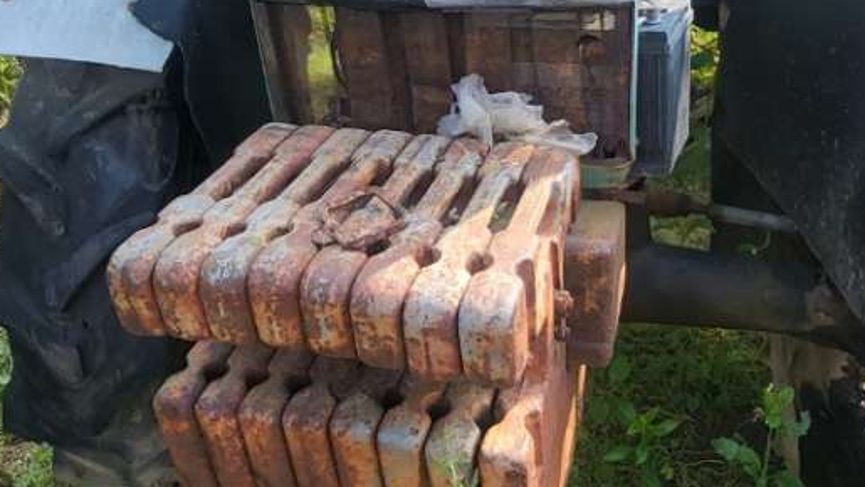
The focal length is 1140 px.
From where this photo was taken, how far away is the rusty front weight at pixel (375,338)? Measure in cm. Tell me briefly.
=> From the lens, the rusty front weight at pixel (375,338) is about 146.7 centimetres away.
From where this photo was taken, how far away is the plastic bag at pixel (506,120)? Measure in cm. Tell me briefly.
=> From the lens, the plastic bag at pixel (506,120) is about 188.0 centimetres away.
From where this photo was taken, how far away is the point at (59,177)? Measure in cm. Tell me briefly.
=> From the lens, the point at (59,177) is about 210.2 centimetres away.
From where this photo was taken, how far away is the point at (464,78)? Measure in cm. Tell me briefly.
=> From the lens, the point at (464,78) is about 191.4 centimetres away.
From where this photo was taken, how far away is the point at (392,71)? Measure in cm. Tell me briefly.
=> From the lens, the point at (392,71) is about 196.5 centimetres away.
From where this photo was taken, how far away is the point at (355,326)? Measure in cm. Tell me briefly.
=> From the lens, the point at (355,326) is about 147.5 centimetres away.
